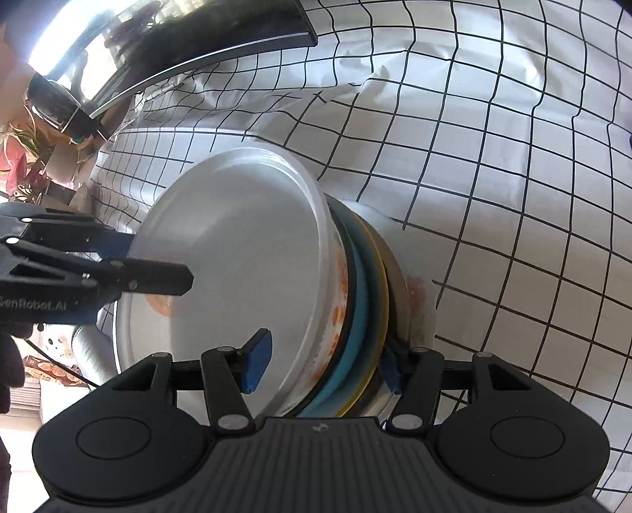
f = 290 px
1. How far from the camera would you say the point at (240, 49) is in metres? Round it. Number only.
0.26
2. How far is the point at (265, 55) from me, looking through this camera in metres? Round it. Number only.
0.35
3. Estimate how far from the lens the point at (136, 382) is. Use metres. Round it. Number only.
0.07
